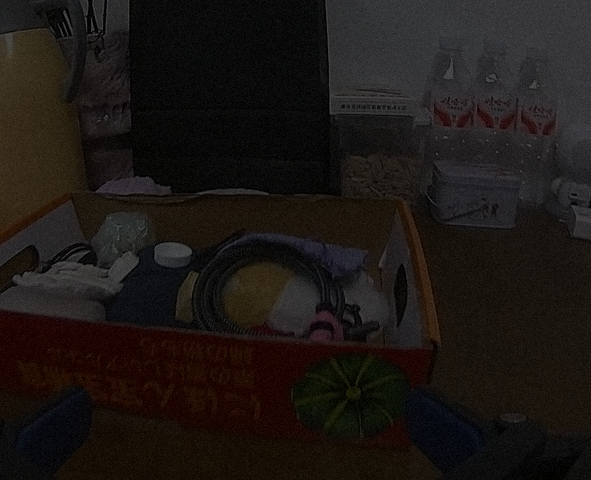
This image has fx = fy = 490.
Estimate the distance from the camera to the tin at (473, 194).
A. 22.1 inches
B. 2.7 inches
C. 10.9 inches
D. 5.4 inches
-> A. 22.1 inches
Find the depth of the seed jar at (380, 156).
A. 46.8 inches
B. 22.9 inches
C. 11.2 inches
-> B. 22.9 inches
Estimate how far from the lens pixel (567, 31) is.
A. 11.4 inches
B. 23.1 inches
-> B. 23.1 inches
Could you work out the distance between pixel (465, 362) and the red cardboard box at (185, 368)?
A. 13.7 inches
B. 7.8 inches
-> B. 7.8 inches
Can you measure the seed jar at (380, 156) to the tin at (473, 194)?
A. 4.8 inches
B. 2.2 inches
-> A. 4.8 inches
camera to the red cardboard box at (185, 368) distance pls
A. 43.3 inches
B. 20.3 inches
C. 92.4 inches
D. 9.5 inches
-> D. 9.5 inches
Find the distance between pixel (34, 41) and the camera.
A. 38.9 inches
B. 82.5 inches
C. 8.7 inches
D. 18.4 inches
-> D. 18.4 inches
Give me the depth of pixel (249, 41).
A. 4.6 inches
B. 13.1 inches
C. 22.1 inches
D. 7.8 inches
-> C. 22.1 inches
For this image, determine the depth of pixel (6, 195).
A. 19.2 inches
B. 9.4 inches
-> A. 19.2 inches
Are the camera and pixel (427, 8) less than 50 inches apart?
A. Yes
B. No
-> A. Yes
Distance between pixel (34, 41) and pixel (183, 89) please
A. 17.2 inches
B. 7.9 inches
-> B. 7.9 inches
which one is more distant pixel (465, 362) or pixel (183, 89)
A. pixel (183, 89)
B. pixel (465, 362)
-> A. pixel (183, 89)
